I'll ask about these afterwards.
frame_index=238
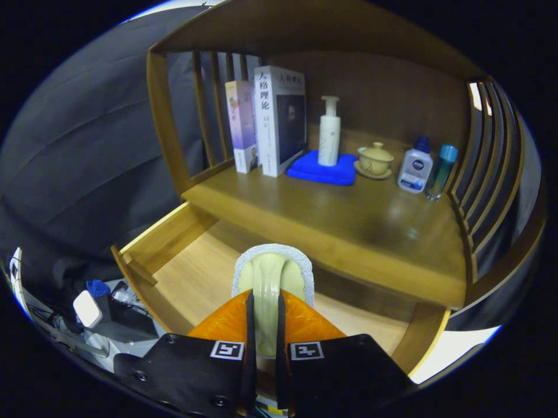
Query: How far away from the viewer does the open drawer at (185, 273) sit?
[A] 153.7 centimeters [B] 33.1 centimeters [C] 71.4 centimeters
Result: B
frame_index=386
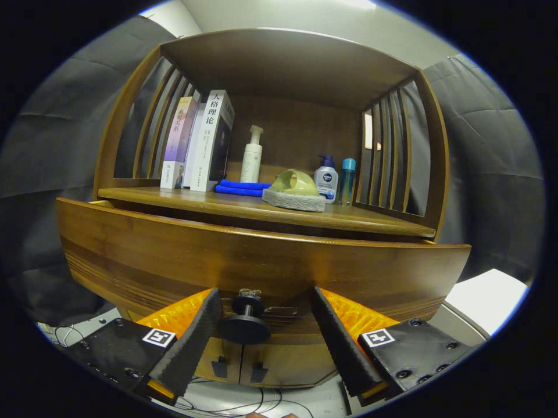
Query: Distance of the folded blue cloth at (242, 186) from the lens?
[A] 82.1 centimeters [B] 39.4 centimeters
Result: B
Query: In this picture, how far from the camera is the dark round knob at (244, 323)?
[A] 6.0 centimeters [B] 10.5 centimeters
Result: B
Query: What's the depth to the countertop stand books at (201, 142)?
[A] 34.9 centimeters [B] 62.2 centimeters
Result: A
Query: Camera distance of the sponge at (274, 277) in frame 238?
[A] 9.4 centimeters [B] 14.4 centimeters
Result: B
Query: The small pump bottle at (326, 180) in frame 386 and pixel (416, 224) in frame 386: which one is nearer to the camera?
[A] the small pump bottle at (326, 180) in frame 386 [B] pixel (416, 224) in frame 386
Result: B
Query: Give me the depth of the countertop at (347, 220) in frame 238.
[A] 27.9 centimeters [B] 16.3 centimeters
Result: A
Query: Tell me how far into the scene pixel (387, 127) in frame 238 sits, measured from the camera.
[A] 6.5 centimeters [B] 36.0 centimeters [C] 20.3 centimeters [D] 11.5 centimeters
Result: B
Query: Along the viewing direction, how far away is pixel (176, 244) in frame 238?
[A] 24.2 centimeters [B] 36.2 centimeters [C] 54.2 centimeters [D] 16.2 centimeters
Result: B
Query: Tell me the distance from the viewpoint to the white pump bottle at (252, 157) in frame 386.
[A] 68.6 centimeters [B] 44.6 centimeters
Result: B
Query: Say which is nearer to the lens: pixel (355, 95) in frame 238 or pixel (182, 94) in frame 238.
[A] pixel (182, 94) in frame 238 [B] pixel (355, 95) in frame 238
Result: B
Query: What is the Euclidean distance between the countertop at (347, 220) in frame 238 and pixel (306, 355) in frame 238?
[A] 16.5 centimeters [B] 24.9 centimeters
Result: B
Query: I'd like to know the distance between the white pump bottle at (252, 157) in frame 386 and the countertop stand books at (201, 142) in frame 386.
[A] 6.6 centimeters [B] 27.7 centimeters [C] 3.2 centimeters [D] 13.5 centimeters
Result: D
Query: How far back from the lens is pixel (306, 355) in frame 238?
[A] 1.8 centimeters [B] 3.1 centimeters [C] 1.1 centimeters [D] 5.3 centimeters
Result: D
